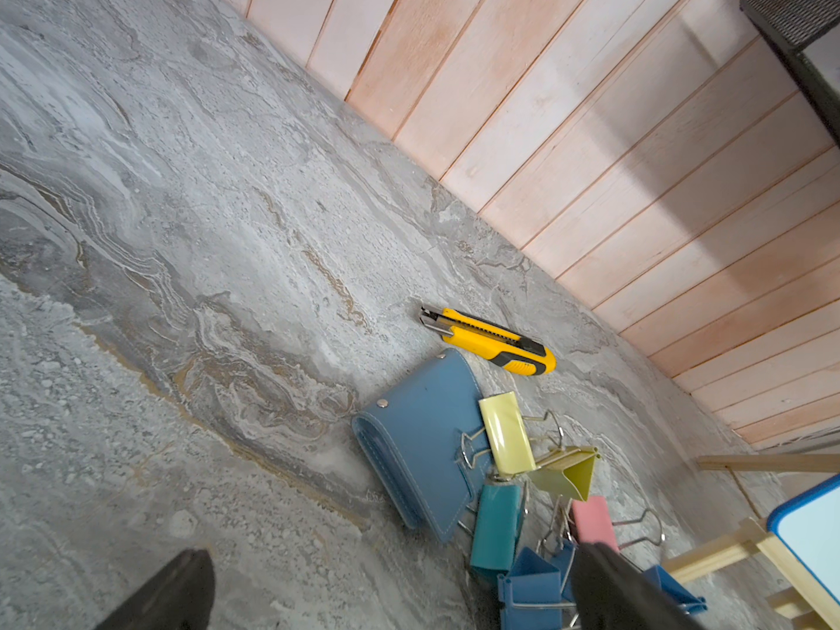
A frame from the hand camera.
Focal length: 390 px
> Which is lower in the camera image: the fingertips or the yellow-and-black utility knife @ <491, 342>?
the fingertips
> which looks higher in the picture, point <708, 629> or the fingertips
the fingertips
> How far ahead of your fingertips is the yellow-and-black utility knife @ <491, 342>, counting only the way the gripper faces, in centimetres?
21.9 centimetres
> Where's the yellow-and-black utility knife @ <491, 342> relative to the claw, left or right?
right
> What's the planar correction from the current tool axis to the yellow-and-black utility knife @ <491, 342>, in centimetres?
8.0 centimetres to the right; 6.0 centimetres down
